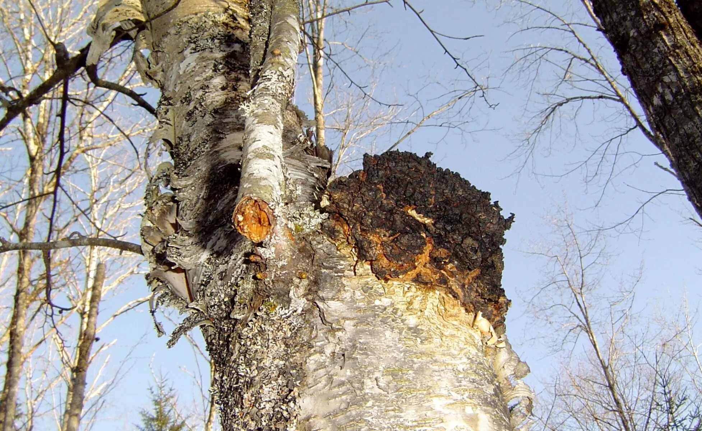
Checking: how far is the dark knot in bark at (423, 229) from the surface at (197, 225)?
[A] 63.1 cm
[B] 33.1 cm
Answer: B
distance camera the dark knot in bark at (423, 229)
[A] 80.0 cm
[B] 147.7 cm
Answer: A
i need the depth for the surface at (470, 297)
[A] 114.3 cm
[B] 79.9 cm
[C] 163.5 cm
[D] 55.8 cm
Answer: B
Which is closer to the camera if you compare the surface at (197, 225) and the surface at (336, 307)?
[A] the surface at (197, 225)
[B] the surface at (336, 307)
Answer: B
I'd like to know the distance between the surface at (336, 307) and the surface at (470, 297).
[A] 38.7 cm
[B] 4.3 cm
[C] 18.6 cm
[D] 9.0 cm
Answer: C
From where this photo was taken, how far away is the surface at (438, 260)?
[A] 79.6 cm
[B] 146.3 cm
Answer: A
